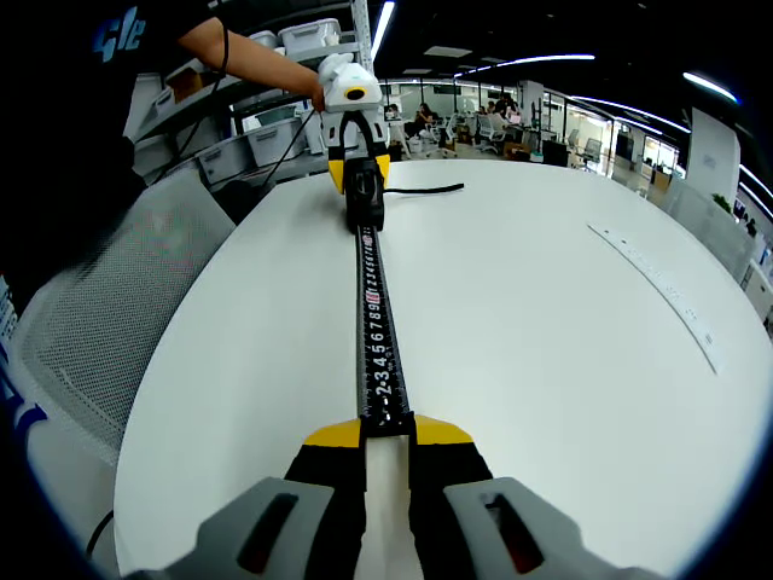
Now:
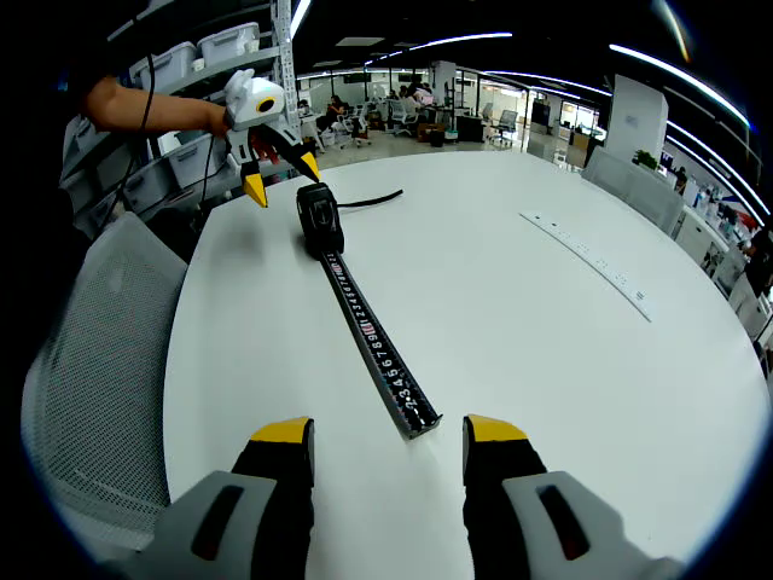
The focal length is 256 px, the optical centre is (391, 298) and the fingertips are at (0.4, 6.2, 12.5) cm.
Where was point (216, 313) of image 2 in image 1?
[244, 270]
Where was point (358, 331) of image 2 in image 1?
[361, 298]
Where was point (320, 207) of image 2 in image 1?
[362, 176]
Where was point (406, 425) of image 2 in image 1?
[364, 413]
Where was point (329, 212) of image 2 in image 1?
[371, 183]
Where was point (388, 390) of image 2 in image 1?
[363, 366]
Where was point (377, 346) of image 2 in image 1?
[374, 316]
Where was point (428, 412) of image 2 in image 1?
[401, 407]
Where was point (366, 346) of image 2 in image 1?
[362, 313]
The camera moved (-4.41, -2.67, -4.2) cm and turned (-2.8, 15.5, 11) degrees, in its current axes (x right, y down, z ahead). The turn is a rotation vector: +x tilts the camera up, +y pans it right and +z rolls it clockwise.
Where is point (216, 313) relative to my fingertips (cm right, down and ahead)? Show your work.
Match in image 1: (244, 270)
Lens distortion: large, but it mostly cancels out here
With the camera's turn undone = (244, 270) rotated by (2.8, -15.5, -11) degrees = (126, 292)
Shift in x = 126 - 216 = -90 px
Pixels from centre = 126 - 391 = -265 px
Depth = (focal length × move right - pixels from centre × move ahead) / shift = (256 × (-4.41) - (-265) × (-4.2)) / (-90) = (-1128.96 - 1113) / (-90) = -2241.96 / (-90) = 24.9 cm
Right of the camera ≈ -20.5 cm
Down from the camera ≈ 1.7 cm
Offset = (right, down, depth) - fingertips = (-20.5, 1.7, 24.9) - (0.4, 6.2, 12.5) = (-20.9, -4.5, 12.4) cm
Would closing now pinch that exact spot? no
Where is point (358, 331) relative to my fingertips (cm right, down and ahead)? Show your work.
Match in image 1: (361, 298)
Lens distortion: small
With the camera's turn undone = (361, 298) rotated by (2.8, -15.5, -11) degrees = (286, 298)
Shift in x = 286 - 358 = -72 px
Pixels from centre = 286 - 391 = -105 px
Depth = (focal length × move right - pixels from centre × move ahead) / shift = (256 × (-4.41) - (-105) × (-4.2)) / (-72) = (-1128.96 - 441) / (-72) = -1569.96 / (-72) = 21.8 cm
Right of the camera = (x - centre x) × depth / focal length = (358 - 391) × 21.8 / 256 = -2.8 cm
Down from the camera = (y - centre y) × depth / focal length = (331 - 298) × 21.8 / 256 = 2.8 cm
Offset = (right, down, depth) - fingertips = (-2.8, 2.8, 21.8) - (0.4, 6.2, 12.5) = (-3.2, -3.4, 9.3) cm
Would closing now pinch that exact spot? no
